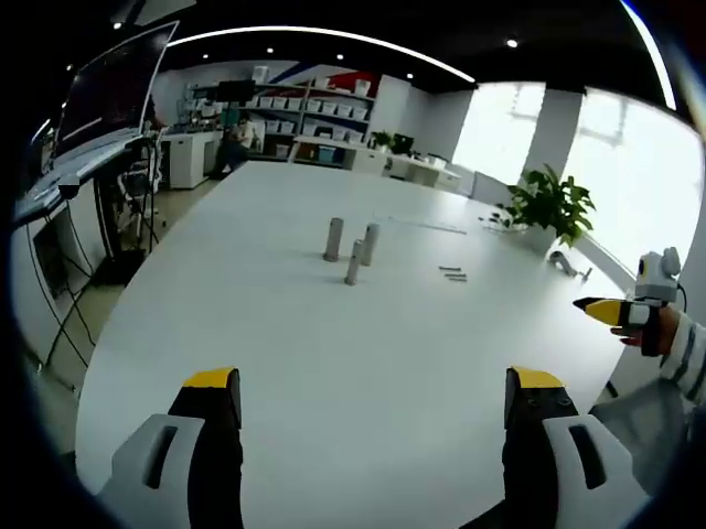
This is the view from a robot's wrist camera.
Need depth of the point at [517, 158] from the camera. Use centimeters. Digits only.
257.6

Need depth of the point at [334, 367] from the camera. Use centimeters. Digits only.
20.8

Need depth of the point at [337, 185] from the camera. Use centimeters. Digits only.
76.0

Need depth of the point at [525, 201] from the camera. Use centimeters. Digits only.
79.1

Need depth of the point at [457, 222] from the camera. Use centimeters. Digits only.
75.2

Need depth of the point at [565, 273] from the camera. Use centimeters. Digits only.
69.2

